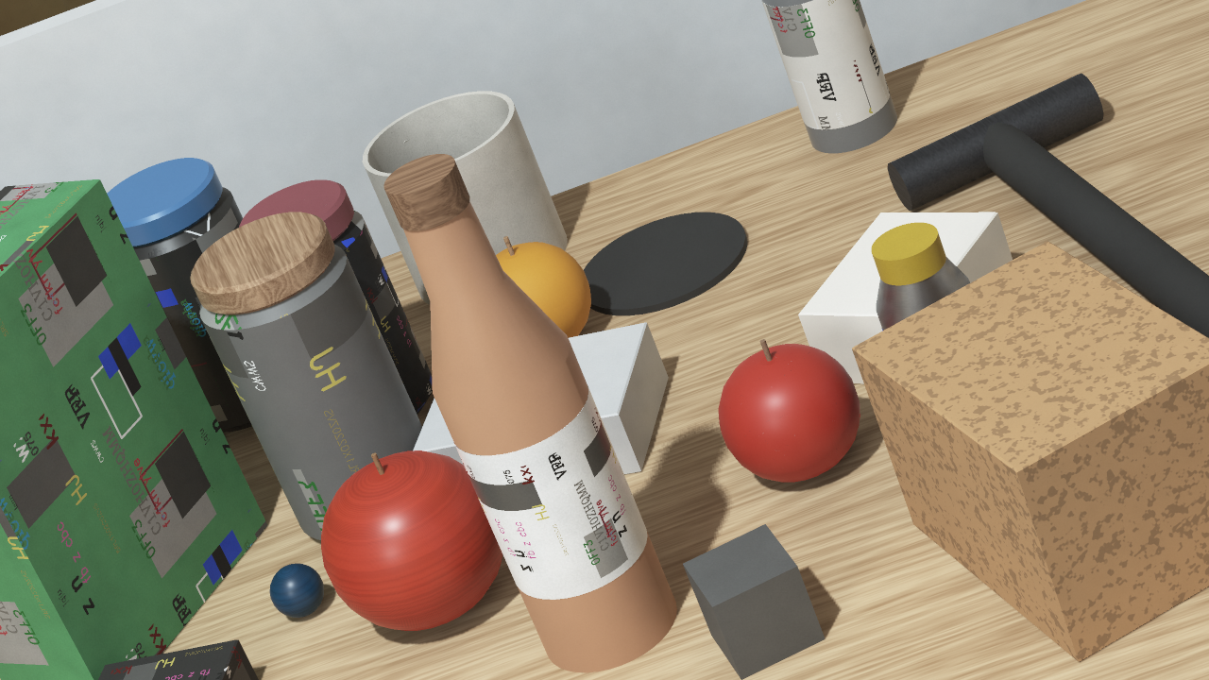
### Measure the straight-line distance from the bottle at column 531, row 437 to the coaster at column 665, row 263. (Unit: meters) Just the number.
0.35

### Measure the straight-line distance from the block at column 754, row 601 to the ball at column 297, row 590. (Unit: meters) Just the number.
0.25

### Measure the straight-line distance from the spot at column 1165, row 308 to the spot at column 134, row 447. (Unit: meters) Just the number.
0.47

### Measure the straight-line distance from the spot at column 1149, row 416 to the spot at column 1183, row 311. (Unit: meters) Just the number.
0.19

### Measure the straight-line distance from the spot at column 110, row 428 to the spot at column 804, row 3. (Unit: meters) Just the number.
0.43

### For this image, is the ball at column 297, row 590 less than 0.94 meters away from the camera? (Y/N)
N.

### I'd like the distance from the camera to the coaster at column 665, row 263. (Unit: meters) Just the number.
1.50

